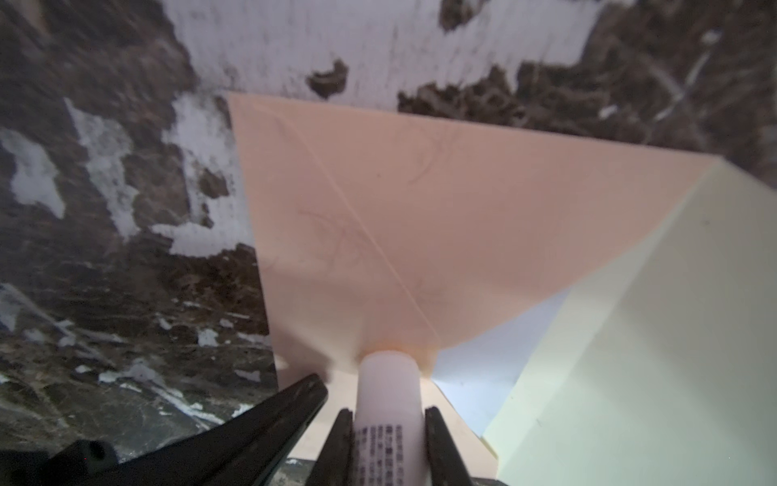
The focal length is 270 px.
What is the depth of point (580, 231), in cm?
7.3
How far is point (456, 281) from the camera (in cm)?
8.4
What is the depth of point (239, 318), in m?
0.099
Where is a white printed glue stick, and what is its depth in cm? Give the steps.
Pixel: (389, 441)
Opposite edges: (355, 418), (423, 418)
Span in pixels = 423 - 355 = 68 px
Real span: about 2.1 cm
Distance from the camera = focal length * real span / span in pixels = 270 * 2.1 / 68 = 8.3 cm
